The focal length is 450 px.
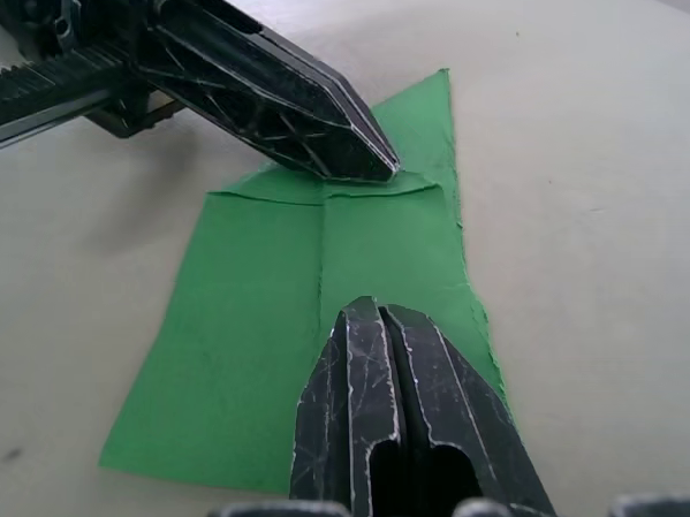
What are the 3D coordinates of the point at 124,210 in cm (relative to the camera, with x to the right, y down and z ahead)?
(-6.2, -1.4, 12.8)

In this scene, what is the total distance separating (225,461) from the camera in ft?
0.281

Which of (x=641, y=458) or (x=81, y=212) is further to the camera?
(x=81, y=212)

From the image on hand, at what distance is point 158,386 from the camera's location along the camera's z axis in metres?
0.095

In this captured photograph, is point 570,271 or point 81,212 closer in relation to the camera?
point 570,271

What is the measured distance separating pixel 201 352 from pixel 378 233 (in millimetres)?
53

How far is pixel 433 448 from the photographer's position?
2.21 inches

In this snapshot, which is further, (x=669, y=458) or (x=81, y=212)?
(x=81, y=212)

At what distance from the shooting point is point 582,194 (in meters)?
0.121

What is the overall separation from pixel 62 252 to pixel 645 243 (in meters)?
0.149

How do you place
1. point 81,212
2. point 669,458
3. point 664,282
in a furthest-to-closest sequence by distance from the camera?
point 81,212
point 664,282
point 669,458

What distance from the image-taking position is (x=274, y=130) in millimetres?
118

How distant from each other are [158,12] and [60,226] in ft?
0.207

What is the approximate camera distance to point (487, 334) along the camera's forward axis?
97 mm

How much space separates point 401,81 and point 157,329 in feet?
0.371

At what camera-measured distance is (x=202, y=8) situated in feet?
0.373

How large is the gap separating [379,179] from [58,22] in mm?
89

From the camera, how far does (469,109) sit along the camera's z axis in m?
0.145

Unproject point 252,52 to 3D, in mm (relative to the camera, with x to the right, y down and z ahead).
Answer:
(-23, -51, 111)

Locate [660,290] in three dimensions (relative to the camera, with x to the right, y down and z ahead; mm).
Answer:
(71, 7, 100)

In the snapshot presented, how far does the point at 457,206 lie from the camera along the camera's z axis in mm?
119

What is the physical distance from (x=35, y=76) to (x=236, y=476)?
0.100 meters

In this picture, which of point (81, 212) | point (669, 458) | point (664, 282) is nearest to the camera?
point (669, 458)
